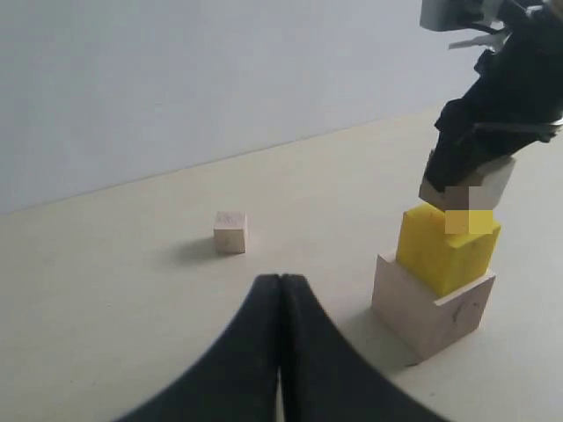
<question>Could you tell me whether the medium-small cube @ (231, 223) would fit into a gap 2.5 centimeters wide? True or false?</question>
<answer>false</answer>
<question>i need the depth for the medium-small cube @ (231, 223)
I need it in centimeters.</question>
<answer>56.0 centimeters</answer>
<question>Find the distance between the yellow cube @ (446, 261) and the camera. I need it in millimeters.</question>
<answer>375 millimeters</answer>
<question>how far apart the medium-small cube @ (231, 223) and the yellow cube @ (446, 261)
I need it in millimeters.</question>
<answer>277 millimeters</answer>
